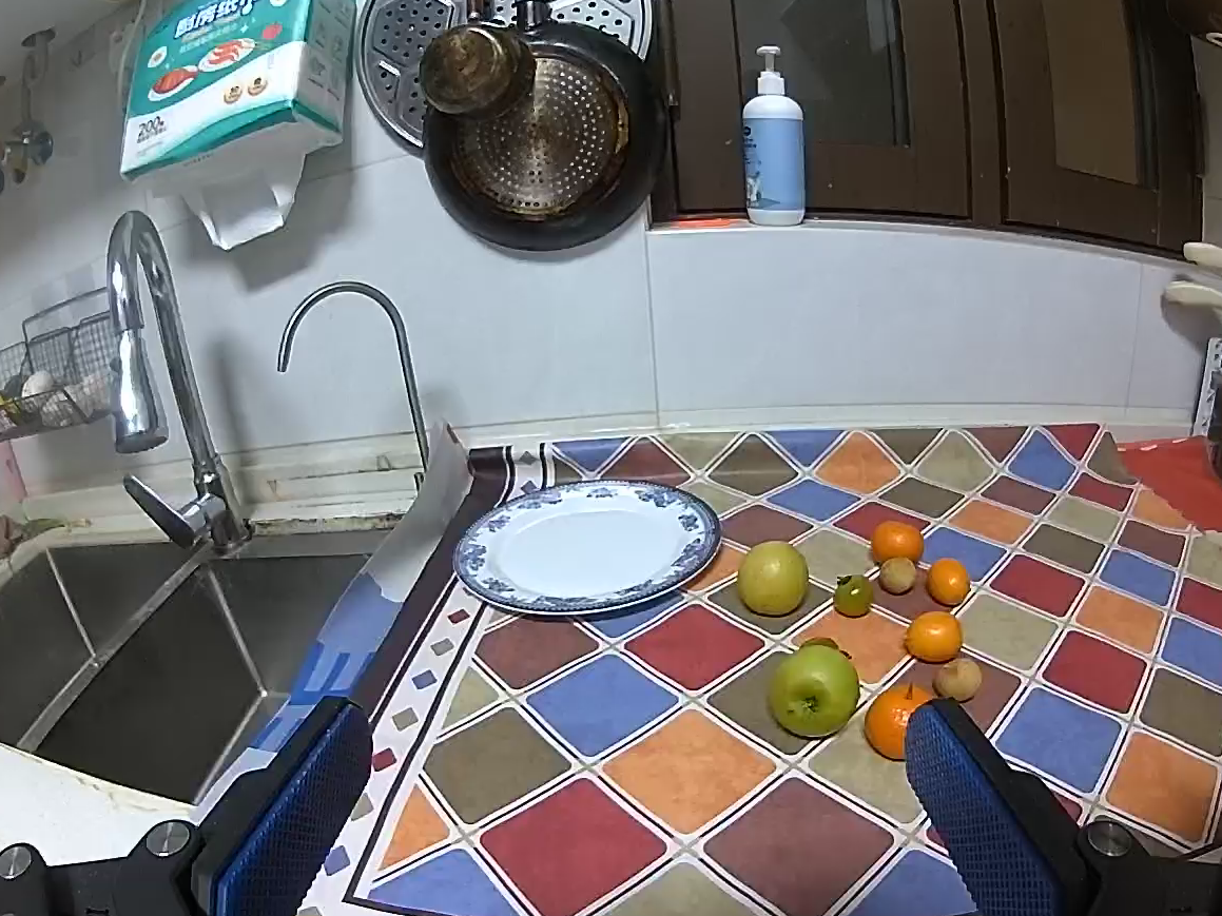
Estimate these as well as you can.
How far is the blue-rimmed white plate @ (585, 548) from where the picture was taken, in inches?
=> 21.4 inches
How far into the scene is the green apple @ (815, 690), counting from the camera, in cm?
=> 32.1 centimetres
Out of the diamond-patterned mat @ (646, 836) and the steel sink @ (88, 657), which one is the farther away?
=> The steel sink
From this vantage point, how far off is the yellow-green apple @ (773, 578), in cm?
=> 42.5 centimetres
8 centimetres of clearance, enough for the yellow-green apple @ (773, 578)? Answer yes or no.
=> Yes
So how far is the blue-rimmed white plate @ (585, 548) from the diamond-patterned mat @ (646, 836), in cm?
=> 29.1 centimetres
